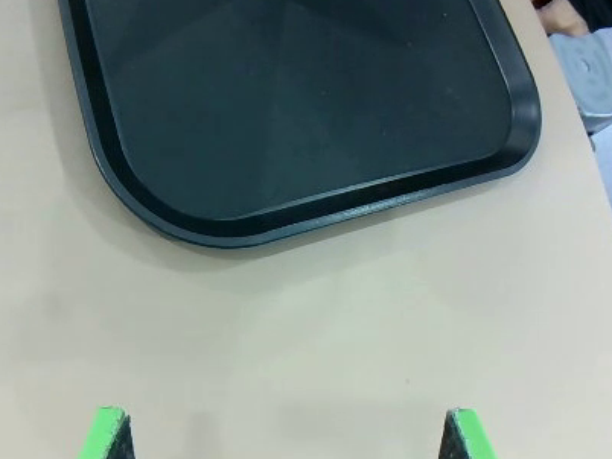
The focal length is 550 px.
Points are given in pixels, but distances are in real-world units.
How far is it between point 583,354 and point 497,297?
0.275ft

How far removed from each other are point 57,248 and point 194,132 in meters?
0.080

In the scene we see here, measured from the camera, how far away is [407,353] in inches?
10.47

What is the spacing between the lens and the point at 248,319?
9.47 inches

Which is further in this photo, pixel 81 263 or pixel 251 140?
pixel 251 140

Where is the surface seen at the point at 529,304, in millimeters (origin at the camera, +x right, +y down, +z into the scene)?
(131, 42, 302)

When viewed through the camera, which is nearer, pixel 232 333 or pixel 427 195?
pixel 232 333

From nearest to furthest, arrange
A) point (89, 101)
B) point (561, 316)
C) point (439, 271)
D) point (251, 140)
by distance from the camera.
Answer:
1. point (89, 101)
2. point (251, 140)
3. point (439, 271)
4. point (561, 316)

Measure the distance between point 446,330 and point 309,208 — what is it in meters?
0.097

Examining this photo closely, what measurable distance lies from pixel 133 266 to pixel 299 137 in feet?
0.326

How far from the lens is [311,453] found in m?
0.238

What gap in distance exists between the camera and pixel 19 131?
0.218 m

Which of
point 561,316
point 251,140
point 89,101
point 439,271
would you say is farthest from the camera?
point 561,316

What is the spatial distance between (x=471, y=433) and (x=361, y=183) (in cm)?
17.4

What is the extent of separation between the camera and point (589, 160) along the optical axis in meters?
0.352

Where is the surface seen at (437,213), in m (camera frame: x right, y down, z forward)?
(0.071, -0.009, 0.289)

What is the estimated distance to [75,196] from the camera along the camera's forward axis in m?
0.223

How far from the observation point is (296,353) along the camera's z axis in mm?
245

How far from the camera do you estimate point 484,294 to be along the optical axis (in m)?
0.291

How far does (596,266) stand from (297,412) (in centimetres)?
22.7

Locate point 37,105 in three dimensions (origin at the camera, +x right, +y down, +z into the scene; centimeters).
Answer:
(-12.0, -5.8, 22.4)

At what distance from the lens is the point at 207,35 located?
25.6 cm

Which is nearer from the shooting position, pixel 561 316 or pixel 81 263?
pixel 81 263
